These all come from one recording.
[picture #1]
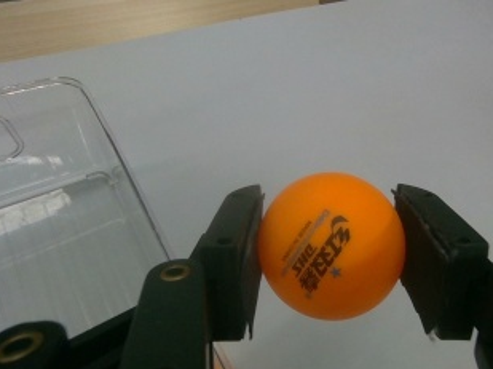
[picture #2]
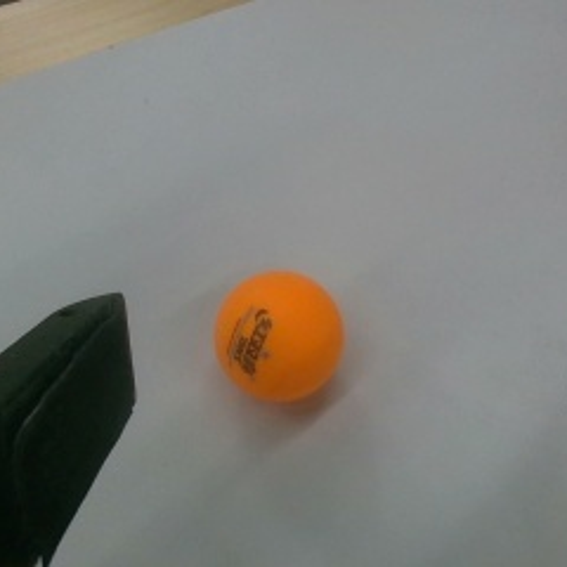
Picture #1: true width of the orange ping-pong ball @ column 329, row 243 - 0.036 m
